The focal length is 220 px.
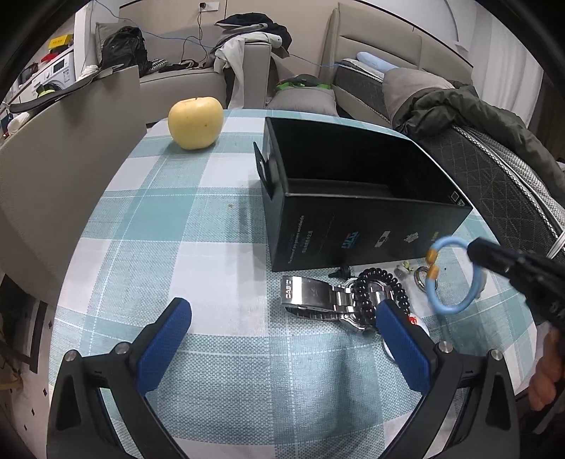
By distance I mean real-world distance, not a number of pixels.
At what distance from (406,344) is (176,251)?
0.166 metres

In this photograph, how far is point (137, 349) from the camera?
62 mm

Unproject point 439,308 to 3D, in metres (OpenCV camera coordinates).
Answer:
(0.120, 0.051, 0.127)

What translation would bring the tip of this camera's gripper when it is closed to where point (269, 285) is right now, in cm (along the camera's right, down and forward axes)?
(-0.8, -0.3, 2.3)

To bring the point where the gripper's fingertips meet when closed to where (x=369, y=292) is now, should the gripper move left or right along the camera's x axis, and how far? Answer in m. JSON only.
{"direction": "right", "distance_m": 0.060}

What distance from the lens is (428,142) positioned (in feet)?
2.080

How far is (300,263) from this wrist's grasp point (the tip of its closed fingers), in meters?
0.034

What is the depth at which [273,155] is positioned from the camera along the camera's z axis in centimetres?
13.8

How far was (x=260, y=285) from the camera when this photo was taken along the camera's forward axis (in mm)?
152

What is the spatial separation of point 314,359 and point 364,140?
0.689ft

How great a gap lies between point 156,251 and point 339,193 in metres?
0.191

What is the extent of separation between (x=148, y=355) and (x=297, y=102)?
4.767ft

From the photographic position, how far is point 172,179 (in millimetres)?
217

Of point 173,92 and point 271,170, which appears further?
point 173,92

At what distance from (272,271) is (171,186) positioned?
147mm

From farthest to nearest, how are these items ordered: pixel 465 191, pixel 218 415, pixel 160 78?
1. pixel 160 78
2. pixel 465 191
3. pixel 218 415

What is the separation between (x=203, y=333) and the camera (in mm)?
124

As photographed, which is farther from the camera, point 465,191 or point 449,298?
point 465,191

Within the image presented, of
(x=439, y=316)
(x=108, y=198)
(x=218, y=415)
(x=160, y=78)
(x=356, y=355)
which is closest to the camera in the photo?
(x=218, y=415)

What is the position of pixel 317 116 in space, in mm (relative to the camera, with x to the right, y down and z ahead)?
(76, -266, 406)

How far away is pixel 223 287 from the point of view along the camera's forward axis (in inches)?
5.79

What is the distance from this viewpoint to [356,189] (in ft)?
0.781

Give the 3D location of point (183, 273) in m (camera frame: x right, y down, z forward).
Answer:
(-0.073, 0.024, 0.149)

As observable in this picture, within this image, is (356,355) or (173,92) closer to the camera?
(356,355)

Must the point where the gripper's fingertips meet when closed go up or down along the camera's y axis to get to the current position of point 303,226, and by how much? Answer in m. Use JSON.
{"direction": "up", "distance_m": 0.043}

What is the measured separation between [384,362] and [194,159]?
0.957 ft

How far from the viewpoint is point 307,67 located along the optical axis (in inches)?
54.79
